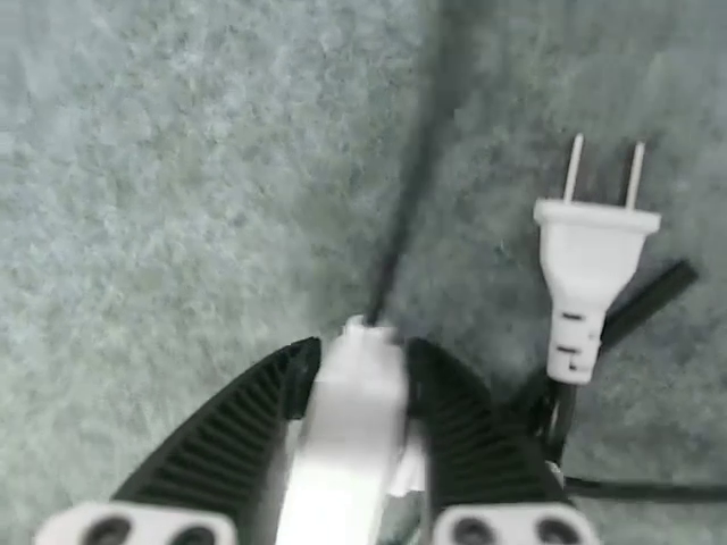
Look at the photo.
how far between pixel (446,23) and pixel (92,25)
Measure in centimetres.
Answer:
9.1 centimetres
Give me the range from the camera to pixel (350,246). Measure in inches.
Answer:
5.1 inches
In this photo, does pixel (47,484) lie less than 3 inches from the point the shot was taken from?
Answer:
nope
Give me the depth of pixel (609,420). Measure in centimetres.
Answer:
12.7 centimetres
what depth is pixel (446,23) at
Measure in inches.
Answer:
4.7 inches
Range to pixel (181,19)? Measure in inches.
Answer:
5.1 inches
